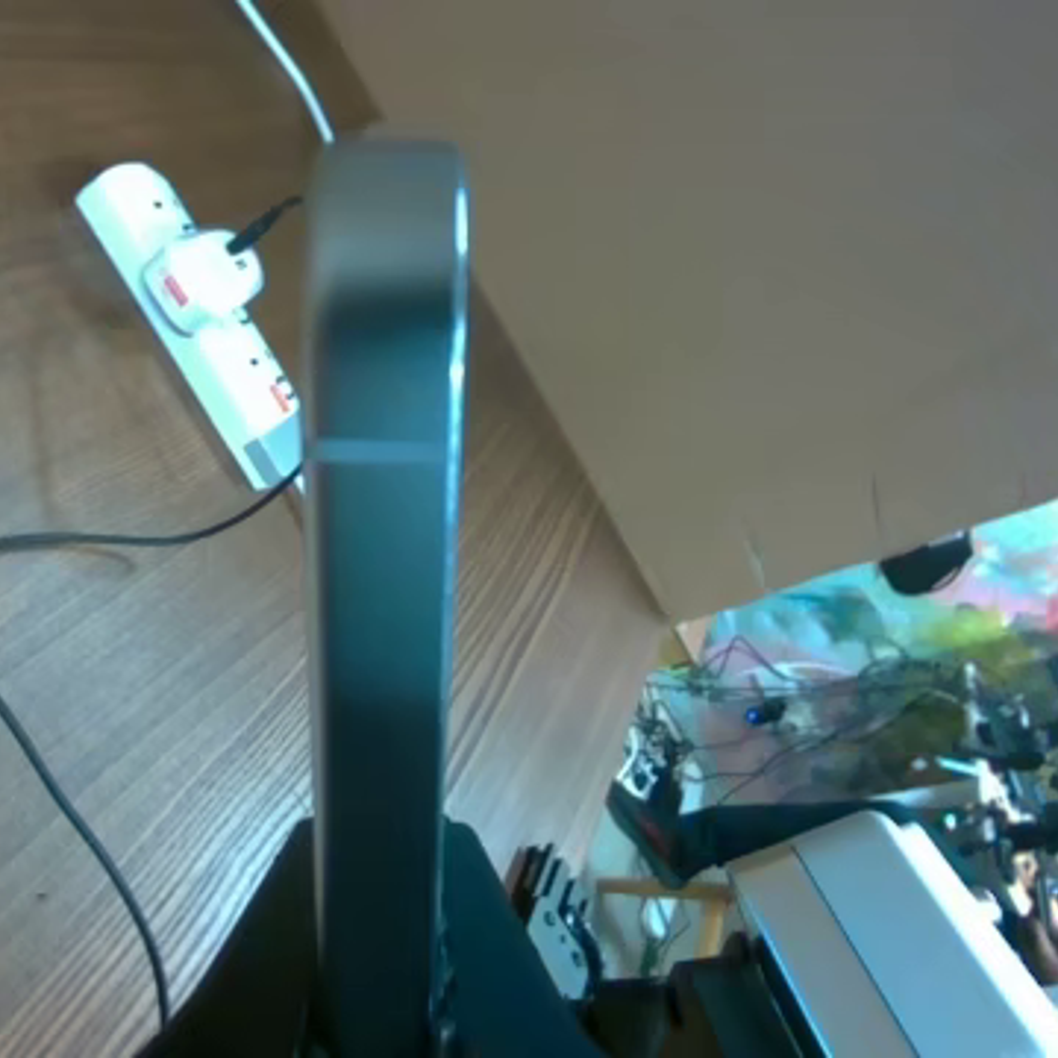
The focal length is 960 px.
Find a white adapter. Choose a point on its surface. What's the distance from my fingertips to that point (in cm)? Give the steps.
Where the fingertips would meet: at (379, 869), depth ≈ 9.5 cm
White adapter: at (157, 245), depth ≈ 54.7 cm
Forward = object depth − fingertip depth = 54.7 − 9.5 = 45.2 cm
Right of the fingertips ≈ -13.3 cm
Down from the fingertips ≈ -19.9 cm
Straight-line distance = √(forward² + right² + down²) = √(45.2² + (-13.3)² + (-19.9)²) = 51.1 cm
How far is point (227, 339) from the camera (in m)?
0.57
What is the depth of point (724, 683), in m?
2.52
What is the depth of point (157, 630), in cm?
49.2
